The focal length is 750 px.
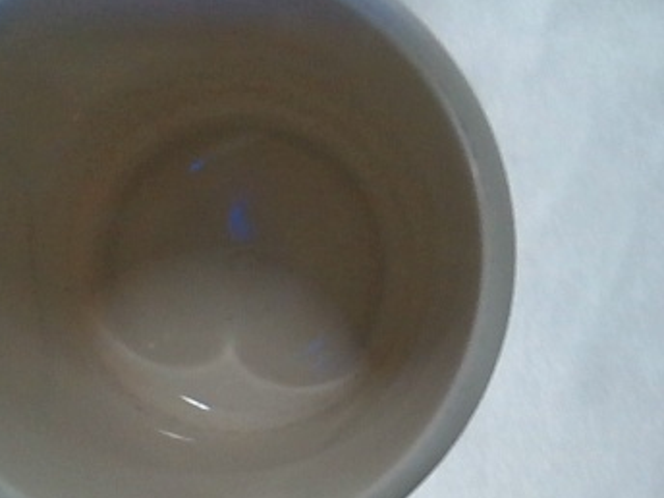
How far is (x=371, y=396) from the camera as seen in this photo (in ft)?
0.61

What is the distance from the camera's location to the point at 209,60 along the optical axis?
0.534 ft

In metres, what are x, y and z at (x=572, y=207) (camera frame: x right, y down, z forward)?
(0.084, -0.014, 0.258)

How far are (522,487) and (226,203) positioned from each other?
0.14 m

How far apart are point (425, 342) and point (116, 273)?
0.09 metres

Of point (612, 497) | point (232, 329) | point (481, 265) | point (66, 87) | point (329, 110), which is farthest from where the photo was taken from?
point (612, 497)

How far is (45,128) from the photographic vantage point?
16.3cm

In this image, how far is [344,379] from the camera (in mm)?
196

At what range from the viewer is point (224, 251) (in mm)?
201

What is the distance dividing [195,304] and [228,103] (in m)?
0.05

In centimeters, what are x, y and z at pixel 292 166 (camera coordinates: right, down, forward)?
(-1.0, -2.1, 19.8)

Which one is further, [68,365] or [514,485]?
[514,485]

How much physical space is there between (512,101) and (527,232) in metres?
0.05

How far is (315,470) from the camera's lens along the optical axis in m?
0.15

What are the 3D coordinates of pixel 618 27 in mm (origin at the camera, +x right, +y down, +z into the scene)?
(99, -76, 261)

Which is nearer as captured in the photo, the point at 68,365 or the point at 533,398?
the point at 68,365

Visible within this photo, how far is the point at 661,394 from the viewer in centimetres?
25.3

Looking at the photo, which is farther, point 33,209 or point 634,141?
point 634,141

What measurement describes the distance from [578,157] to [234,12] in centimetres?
15.5

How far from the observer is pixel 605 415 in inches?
9.96

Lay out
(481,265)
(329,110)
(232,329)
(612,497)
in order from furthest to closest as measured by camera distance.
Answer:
(612,497) → (232,329) → (329,110) → (481,265)

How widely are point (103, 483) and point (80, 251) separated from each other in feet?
0.22

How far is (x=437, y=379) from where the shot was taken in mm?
141
